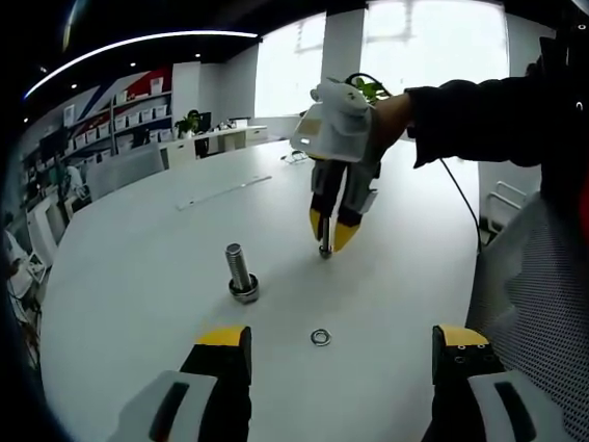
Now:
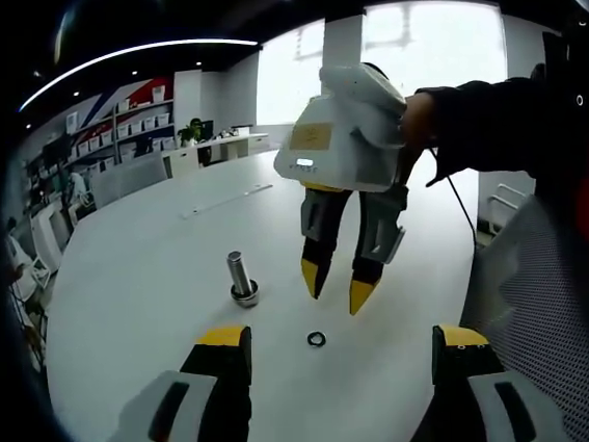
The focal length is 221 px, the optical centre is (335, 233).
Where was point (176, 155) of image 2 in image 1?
[173, 147]
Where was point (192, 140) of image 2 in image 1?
[190, 132]
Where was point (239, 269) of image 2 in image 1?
[238, 263]
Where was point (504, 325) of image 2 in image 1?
[507, 324]
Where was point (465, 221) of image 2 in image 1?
[470, 218]
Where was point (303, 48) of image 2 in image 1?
[304, 41]
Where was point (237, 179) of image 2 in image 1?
[234, 170]
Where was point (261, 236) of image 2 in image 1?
[260, 229]
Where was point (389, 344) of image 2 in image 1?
[393, 343]
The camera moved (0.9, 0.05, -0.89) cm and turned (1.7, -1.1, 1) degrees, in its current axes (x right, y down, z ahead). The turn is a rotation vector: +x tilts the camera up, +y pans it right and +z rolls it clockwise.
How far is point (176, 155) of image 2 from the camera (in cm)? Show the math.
Match in image 1: (173, 147)
Lens distortion: too large to triangulate
Depth ≈ 201.7 cm
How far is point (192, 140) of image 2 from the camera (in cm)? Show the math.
Match in image 1: (190, 132)
Lens distortion: too large to triangulate
Depth ≈ 245.3 cm
